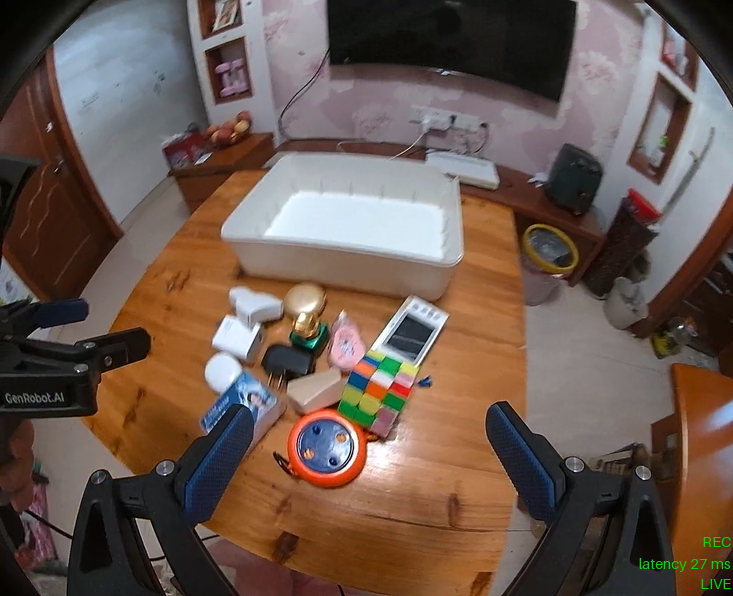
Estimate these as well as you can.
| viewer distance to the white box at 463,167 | 1.051 metres |
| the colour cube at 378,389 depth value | 0.235 metres |
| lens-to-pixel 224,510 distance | 0.225 metres |
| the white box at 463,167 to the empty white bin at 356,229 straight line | 0.914 metres |
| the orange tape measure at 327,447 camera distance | 0.239 metres |
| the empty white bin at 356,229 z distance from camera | 0.442 metres |
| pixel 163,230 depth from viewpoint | 1.502 metres |
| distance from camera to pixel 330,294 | 0.372 metres |
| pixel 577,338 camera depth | 1.068 metres |
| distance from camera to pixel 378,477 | 0.254 metres |
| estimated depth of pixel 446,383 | 0.309 metres |
